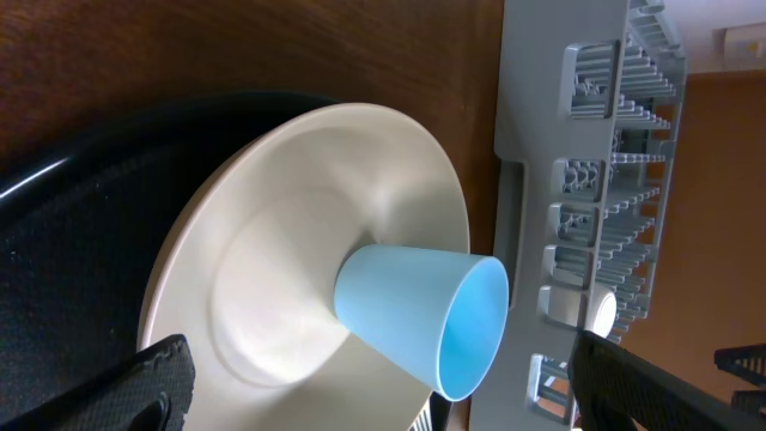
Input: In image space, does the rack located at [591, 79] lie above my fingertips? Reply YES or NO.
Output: YES.
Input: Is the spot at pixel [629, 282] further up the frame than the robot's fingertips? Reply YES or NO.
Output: YES.
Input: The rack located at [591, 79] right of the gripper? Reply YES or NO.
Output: YES
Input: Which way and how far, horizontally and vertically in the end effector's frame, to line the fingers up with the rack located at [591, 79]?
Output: Go 7.1 in right and 1.2 in up.
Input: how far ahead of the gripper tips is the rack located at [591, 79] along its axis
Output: Still 11.2 in.
